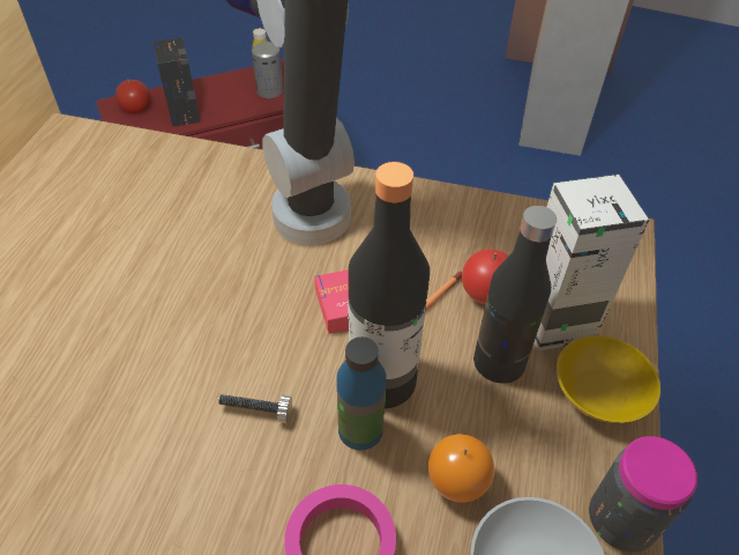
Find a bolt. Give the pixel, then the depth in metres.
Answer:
[261, 405], 0.739 metres

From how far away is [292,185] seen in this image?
2.723 feet

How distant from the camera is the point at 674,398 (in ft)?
5.87

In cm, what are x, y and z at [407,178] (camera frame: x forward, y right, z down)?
(55.4, 3.0, -7.8)

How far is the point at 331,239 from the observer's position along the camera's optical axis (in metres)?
0.92

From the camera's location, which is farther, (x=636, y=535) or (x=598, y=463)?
(x=598, y=463)

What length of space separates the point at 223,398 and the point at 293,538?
17.3cm

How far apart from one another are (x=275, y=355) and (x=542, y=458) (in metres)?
0.31

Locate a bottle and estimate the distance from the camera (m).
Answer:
[360, 394], 0.647 m

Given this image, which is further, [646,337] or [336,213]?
[336,213]

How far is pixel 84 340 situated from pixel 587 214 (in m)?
0.57

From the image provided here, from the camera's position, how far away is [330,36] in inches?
26.75

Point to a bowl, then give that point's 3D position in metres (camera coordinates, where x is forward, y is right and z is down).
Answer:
[607, 379], at (0.784, 0.268, 0.115)

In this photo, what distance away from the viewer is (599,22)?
2.05 m

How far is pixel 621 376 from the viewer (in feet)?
2.58

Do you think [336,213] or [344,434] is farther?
[336,213]

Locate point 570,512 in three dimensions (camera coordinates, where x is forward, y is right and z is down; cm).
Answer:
(65.6, 19.0, 22.1)

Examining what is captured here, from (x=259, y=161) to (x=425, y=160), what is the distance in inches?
56.15

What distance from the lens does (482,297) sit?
82.5 cm

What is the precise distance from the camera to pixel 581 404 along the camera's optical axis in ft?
2.50
